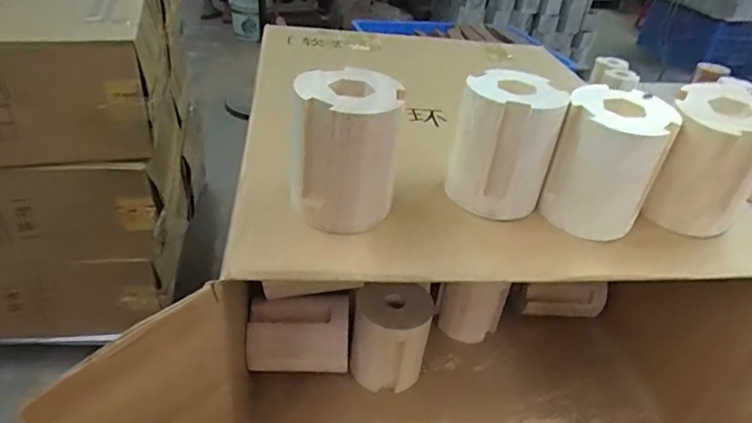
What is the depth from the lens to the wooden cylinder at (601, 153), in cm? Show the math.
Edge pixels: (634, 89), (588, 240)
Actual span across the view ~ 12.5 cm
Span in the image = sqrt((634 - 588)**2 + (240 - 89)**2) = 158 px
Focal length ~ 520 px
Distance from the camera = focal length * actual span / span in the image = 520 * 12.5 / 158 = 41.1 cm
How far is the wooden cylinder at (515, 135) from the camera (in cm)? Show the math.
Edge pixels: (522, 71), (487, 218)
Actual span across the view ~ 12.4 cm
Span in the image = sqrt((522 - 487)**2 + (218 - 71)**2) = 151 px
Distance from the camera = focal length * actual span / span in the image = 520 * 12.4 / 151 = 42.7 cm
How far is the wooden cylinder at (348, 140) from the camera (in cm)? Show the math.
Edge pixels: (347, 67), (347, 234)
Actual span across the view ~ 12.3 cm
Span in the image = 234 - 67 = 167 px
Distance from the camera = focal length * actual span / span in the image = 520 * 12.3 / 167 = 38.3 cm
